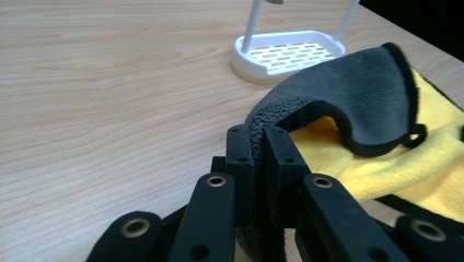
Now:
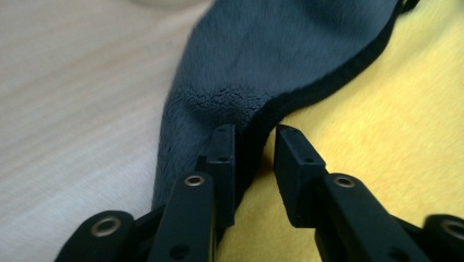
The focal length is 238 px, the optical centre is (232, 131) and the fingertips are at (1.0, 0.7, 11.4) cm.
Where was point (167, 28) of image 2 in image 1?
[260, 97]
